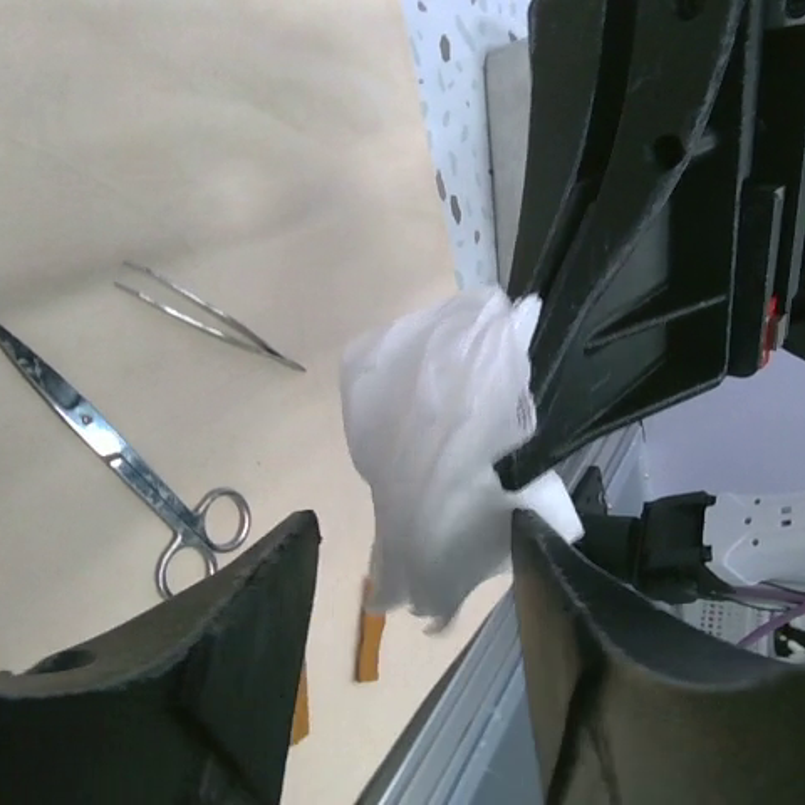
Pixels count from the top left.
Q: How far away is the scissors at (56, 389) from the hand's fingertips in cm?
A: 15.0 centimetres
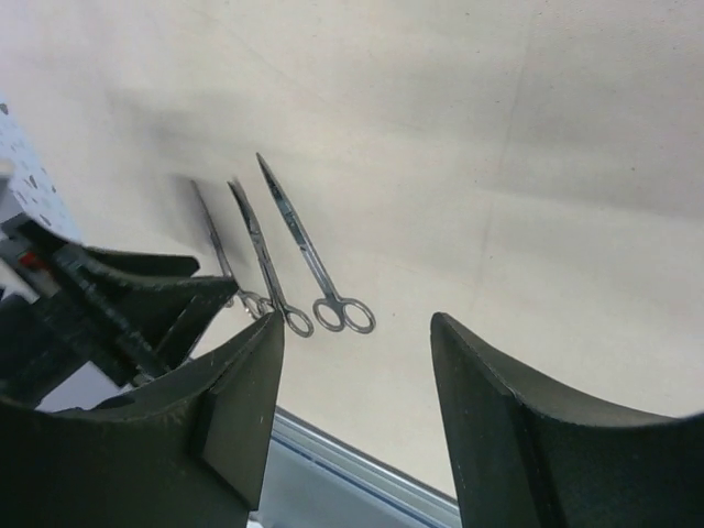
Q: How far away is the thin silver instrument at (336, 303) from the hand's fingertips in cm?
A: 14.9 centimetres
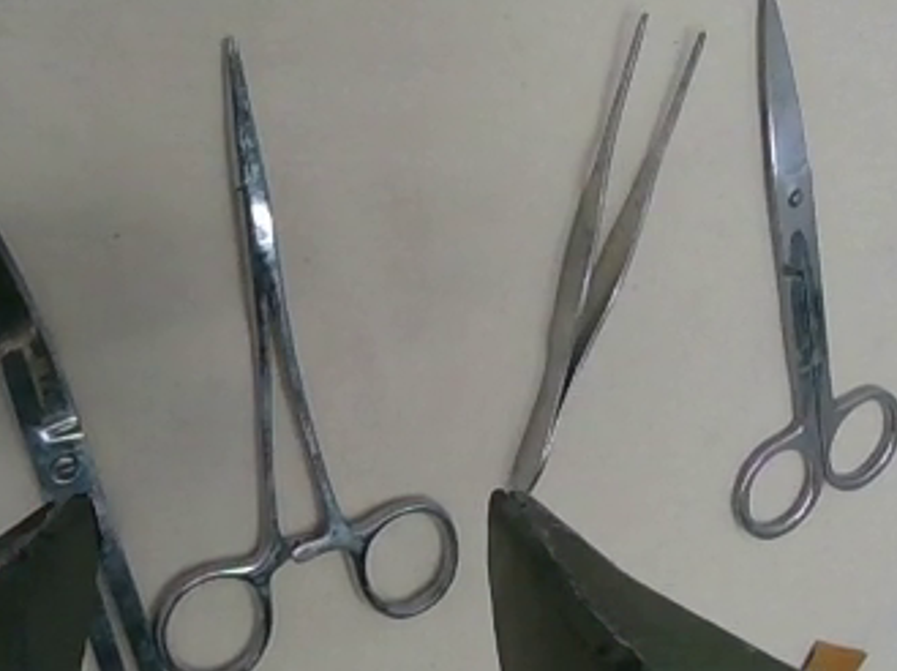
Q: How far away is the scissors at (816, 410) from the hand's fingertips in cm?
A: 16.9 centimetres
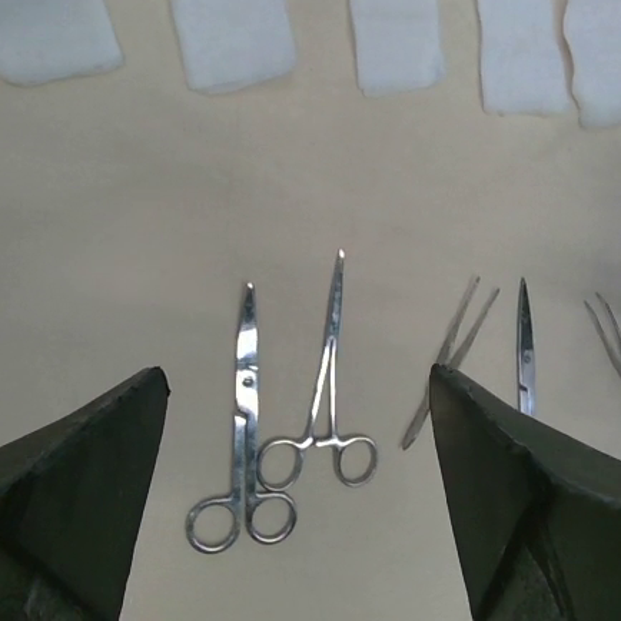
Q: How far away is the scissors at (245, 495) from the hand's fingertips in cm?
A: 15.8 centimetres
